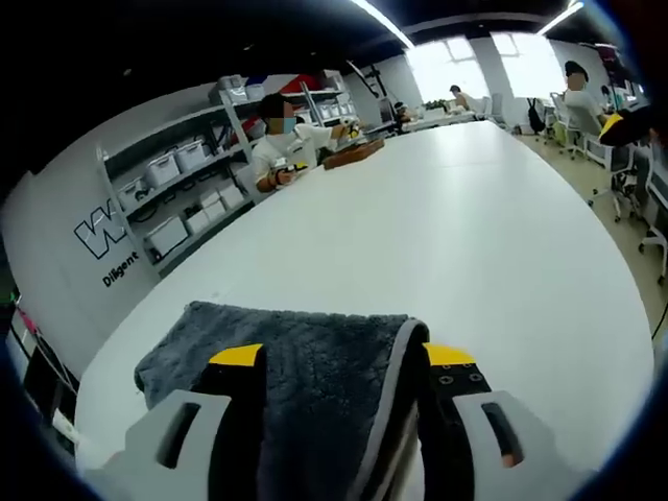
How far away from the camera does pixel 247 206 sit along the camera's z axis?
2.73 metres

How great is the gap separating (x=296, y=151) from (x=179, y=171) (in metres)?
1.22

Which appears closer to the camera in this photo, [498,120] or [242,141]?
[242,141]

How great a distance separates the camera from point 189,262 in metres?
0.72

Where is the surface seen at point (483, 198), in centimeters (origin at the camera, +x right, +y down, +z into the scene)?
(23.4, -8.3, 29.2)

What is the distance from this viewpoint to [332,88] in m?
3.67

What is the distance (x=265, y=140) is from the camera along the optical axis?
1.33 m

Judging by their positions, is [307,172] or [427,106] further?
[427,106]

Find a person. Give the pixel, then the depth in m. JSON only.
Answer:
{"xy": [280, 141], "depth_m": 1.332}

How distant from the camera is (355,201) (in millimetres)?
502

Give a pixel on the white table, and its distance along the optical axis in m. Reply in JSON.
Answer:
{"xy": [470, 230], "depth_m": 0.245}

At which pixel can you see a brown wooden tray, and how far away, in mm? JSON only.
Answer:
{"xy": [353, 154], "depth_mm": 1030}

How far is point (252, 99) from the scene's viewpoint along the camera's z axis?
2148 mm

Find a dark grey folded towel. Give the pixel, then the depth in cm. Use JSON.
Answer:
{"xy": [303, 344], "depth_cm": 15.9}

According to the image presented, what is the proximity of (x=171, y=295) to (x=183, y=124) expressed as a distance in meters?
2.10

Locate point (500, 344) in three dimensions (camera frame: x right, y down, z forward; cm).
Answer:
(11.9, 6.9, 11.8)

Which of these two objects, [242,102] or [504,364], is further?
[242,102]

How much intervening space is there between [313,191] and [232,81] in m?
2.46

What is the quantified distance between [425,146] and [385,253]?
745 mm

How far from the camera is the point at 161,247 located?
5.259 ft

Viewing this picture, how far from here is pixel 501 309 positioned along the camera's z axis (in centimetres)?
14.1
